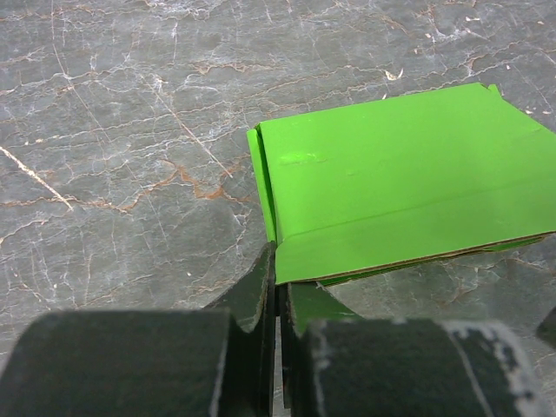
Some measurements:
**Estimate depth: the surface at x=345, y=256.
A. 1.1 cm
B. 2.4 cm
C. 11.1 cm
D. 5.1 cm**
C.

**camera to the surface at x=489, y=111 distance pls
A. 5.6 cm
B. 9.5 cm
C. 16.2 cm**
C.

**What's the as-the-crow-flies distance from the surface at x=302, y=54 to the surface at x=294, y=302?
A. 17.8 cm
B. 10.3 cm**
A.

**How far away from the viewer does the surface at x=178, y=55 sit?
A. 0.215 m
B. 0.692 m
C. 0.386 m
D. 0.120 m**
A.

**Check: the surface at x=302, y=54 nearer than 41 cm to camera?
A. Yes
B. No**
A.

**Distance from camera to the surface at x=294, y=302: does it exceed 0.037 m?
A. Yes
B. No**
A.

